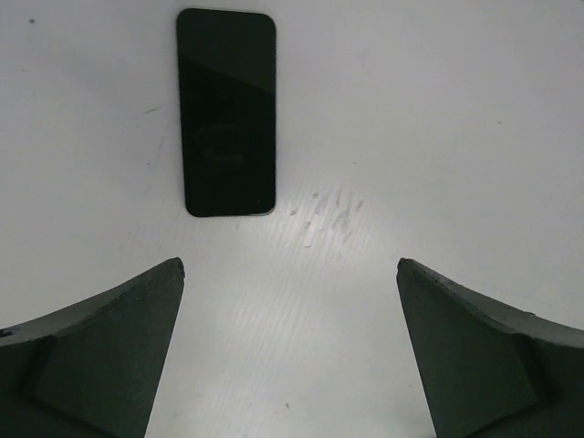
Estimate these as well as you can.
- Tell which is farther away: point x=539, y=364 or point x=93, y=315.
- Of point x=539, y=364 and point x=93, y=315, the one sitting further away is point x=93, y=315.
- i need the depth for point x=299, y=323
(in m) Round it.
- In camera coordinates, point x=299, y=323 has a depth of 0.32 m.
- Give the depth of point x=242, y=203 relative to the camera. (in m) Round it.
- The photo places point x=242, y=203 at a depth of 0.28 m.
- Say whether point x=181, y=192 is located less than 0.12 m from the camera that shot this.
- No.
- how far away is point x=305, y=74 from the camera in this shot
(in m) Round it.
- Along the camera's viewing axis, point x=305, y=74 is 0.27 m out.
- I need to know: is point x=378, y=145 over 0.4 m from the camera?
- No.
- How far are point x=242, y=203 and point x=299, y=323 from each other (m)? Round it.
- From point x=242, y=203 to point x=299, y=323 it is 0.12 m.
